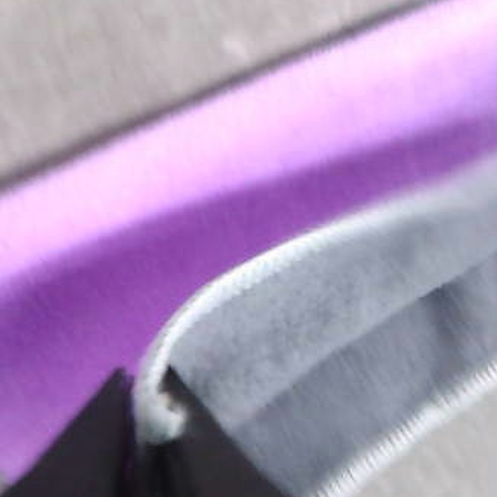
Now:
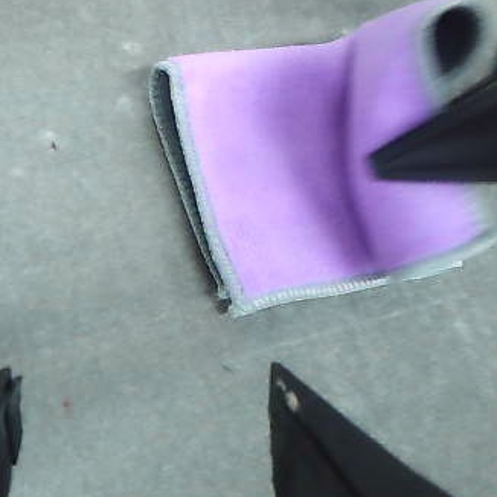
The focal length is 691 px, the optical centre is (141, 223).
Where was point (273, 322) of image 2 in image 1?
out of view
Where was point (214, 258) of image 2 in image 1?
out of view
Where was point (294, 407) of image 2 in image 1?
on the gripper
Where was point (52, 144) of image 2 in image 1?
out of view
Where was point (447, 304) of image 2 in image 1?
out of view
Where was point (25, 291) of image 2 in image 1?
out of view
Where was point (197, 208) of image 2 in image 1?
out of view
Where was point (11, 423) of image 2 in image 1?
on the gripper
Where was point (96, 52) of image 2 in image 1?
out of view
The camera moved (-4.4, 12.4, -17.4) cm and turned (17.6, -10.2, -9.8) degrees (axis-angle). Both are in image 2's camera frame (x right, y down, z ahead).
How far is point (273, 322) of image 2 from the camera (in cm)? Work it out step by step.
In image 1: out of view, so can't triangulate
Depth ≈ 30.4 cm
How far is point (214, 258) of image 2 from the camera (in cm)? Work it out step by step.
In image 1: out of view, so can't triangulate
Depth ≈ 29.8 cm
